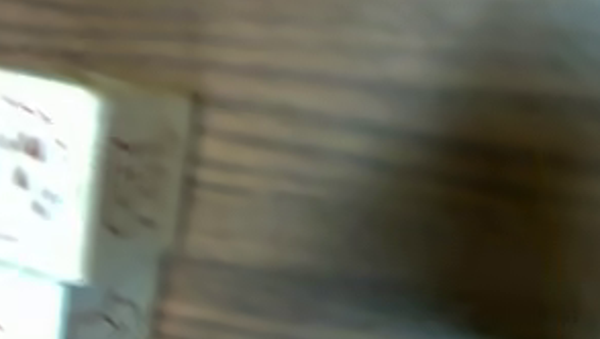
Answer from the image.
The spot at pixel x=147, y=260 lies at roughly 0.13 m from the camera.
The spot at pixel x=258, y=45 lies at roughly 0.13 m from the camera.
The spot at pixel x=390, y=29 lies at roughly 0.12 m from the camera.
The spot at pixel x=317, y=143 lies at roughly 0.12 m from the camera.
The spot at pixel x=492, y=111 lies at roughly 0.11 m from the camera.
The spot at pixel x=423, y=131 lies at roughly 0.12 m from the camera.
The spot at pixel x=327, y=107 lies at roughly 0.12 m from the camera.
